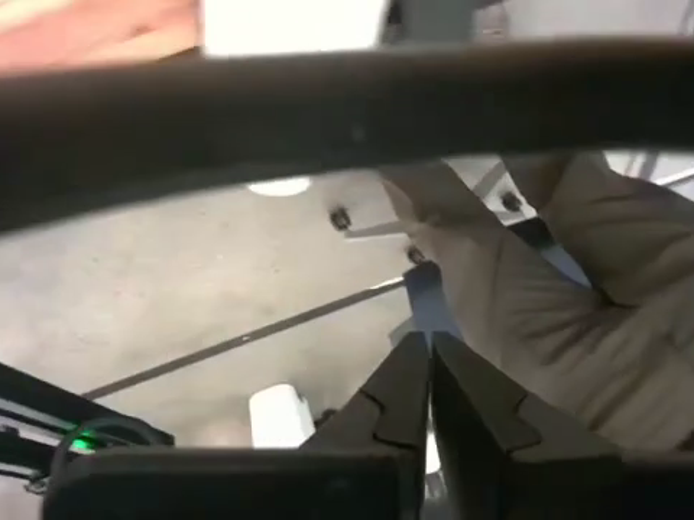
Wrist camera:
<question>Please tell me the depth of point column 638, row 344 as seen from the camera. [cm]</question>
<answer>53.1 centimeters</answer>
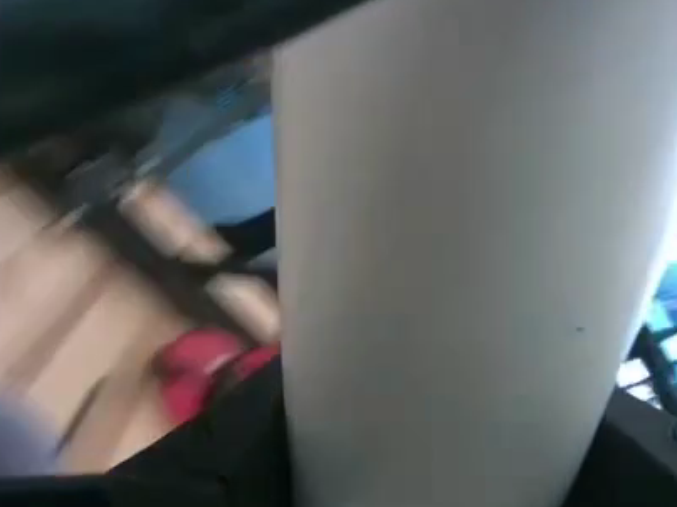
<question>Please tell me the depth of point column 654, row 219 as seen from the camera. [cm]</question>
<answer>5.4 centimeters</answer>
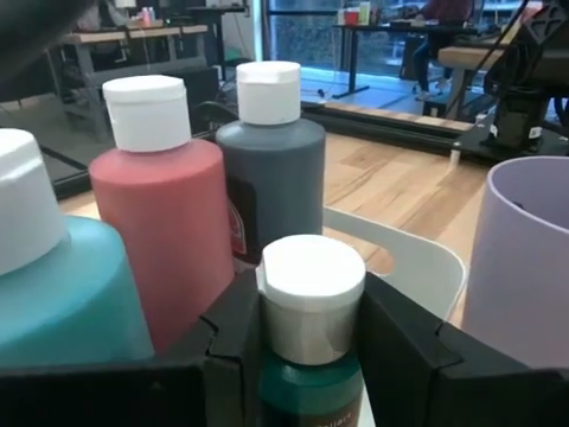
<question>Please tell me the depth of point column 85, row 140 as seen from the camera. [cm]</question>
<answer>303.1 centimeters</answer>
